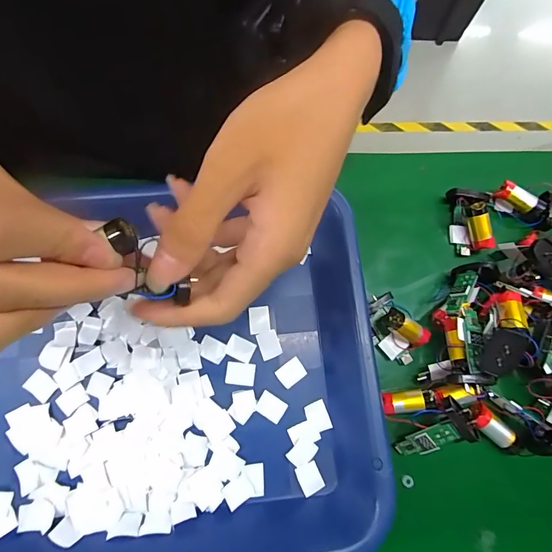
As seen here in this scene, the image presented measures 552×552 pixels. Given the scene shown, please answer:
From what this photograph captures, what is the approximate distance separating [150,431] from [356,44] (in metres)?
0.260

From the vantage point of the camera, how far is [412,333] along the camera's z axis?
0.275 metres

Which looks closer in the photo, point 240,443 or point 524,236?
point 240,443

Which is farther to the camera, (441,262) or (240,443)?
(441,262)

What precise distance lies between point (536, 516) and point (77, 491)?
0.432 meters

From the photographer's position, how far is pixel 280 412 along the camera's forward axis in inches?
10.67

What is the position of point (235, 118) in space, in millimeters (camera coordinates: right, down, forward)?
(-18, -69, 167)

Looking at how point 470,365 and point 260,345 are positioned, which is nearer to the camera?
point 470,365

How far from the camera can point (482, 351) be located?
0.810ft

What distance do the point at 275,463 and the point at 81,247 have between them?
0.650ft

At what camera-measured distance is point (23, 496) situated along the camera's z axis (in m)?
0.249

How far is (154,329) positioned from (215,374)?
54 millimetres

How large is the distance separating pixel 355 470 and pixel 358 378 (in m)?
0.058

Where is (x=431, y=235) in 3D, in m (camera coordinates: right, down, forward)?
(0.130, -0.034, 0.321)

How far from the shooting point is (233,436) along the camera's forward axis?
265 mm

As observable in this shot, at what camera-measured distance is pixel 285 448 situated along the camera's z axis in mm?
266

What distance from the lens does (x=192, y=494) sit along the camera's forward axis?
0.252 metres

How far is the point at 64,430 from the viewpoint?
0.852 feet

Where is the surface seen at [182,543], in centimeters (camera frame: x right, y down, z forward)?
(-6.0, 17.0, 24.4)

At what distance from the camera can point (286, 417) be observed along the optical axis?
0.271 metres
